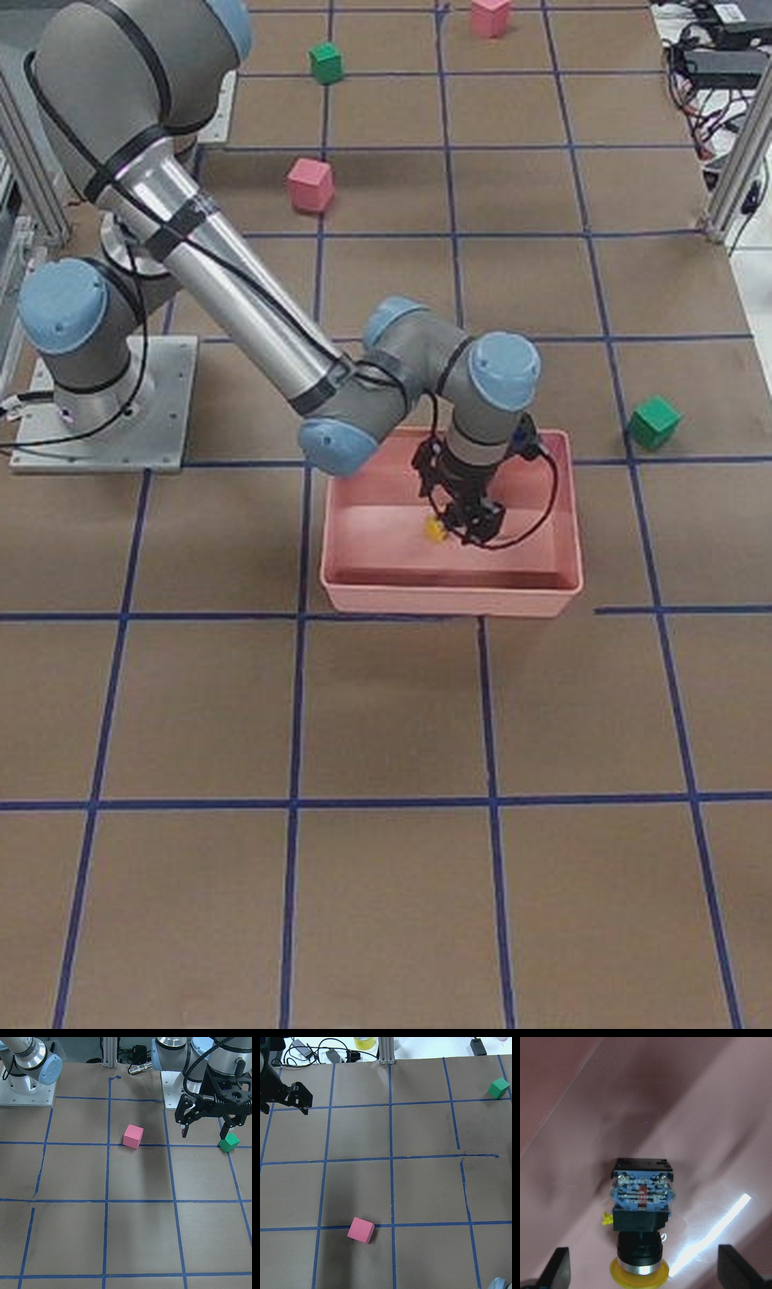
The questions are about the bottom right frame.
Prompt: Specify the displacement of the fingertips to the button located at (641, 1210), resolved along the gripper's left-right, up-down and forward-back axes. In centimeters, please.
Response: 0.2 cm to the left, 3.4 cm up, 1.9 cm back.

